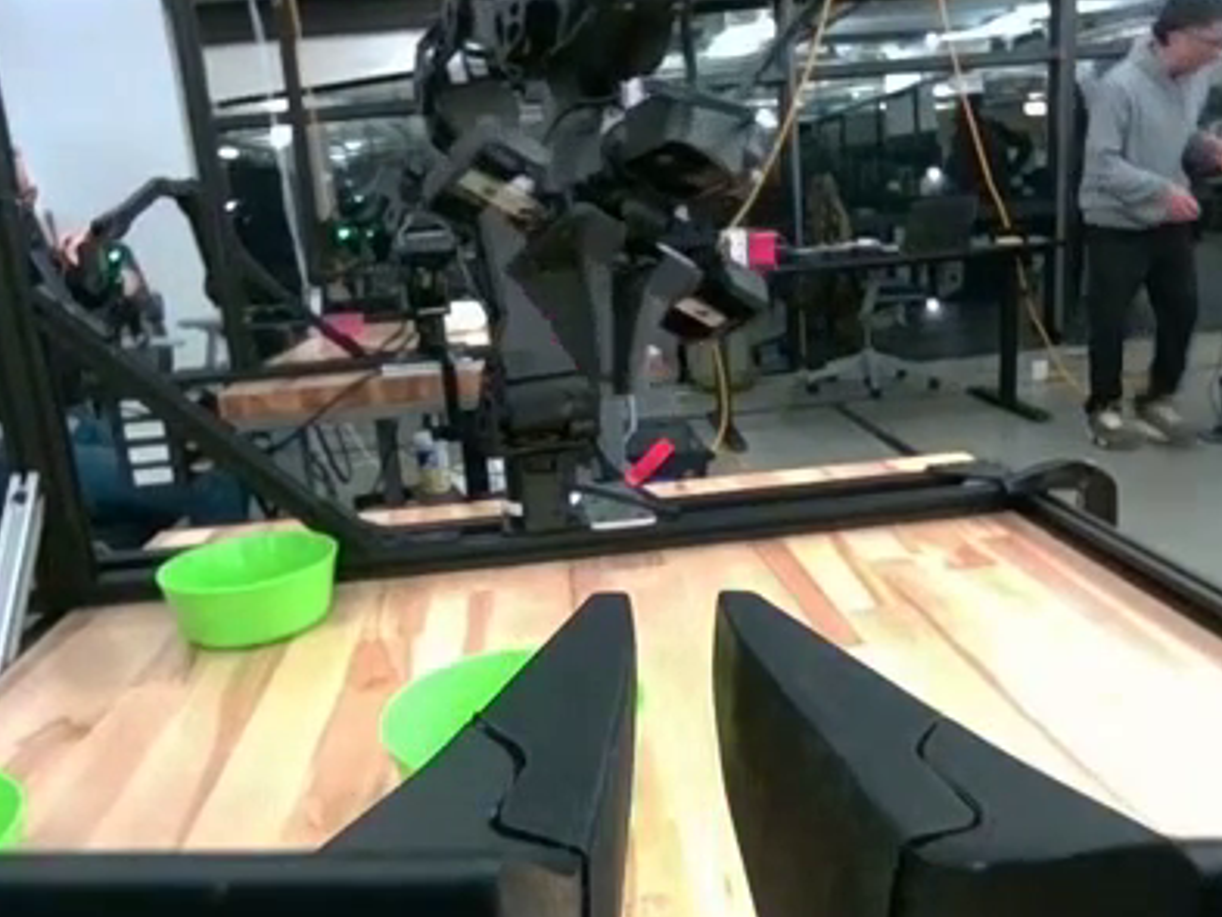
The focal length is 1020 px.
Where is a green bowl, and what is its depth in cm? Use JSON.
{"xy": [231, 617], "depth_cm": 64.7}
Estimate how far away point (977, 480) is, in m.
0.82
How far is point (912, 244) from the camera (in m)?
3.88
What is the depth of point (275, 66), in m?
4.26
